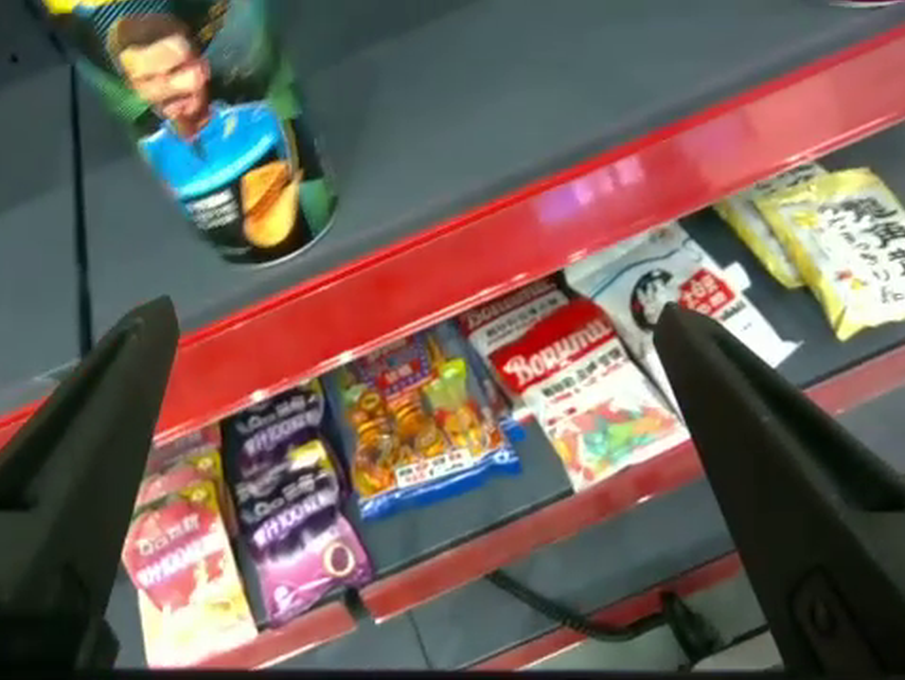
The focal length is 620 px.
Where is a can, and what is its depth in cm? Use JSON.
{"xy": [182, 65], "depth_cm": 19.4}
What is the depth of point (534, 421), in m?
0.619
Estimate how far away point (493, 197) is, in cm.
25.7
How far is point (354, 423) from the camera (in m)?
0.645
